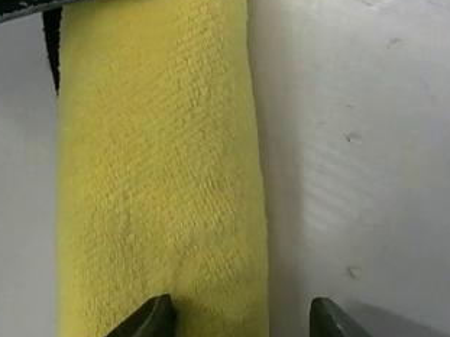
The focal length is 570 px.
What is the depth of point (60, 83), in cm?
15.8
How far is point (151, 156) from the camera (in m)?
0.143
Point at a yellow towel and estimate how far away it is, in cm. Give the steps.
Pixel: (158, 161)
Endpoints: (58, 200), (262, 196)
Span in pixels = √((262 - 58)² + (200 - 196)²) = 204 px
Real span ≈ 5.6 cm
Distance = focal length · real span / span in pixels = 570 · 5.6 / 204 = 15.6 cm
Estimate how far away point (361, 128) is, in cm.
14.7
